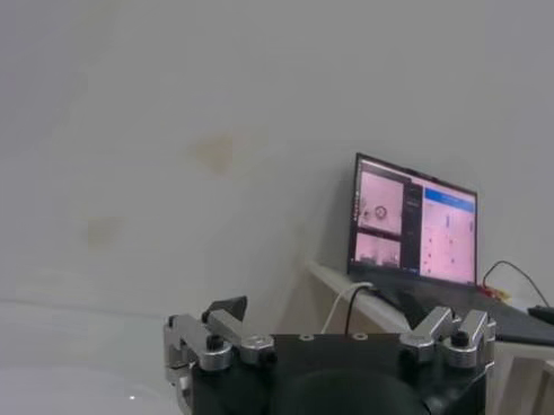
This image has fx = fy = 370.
The depth of the laptop at (414, 227) is 0.805 metres.
Between the surface at (545, 99) and the surface at (240, 240), the one closer to the camera is the surface at (240, 240).
The distance separating the laptop at (414, 227) and the surface at (103, 230) is roughly 0.627 metres.
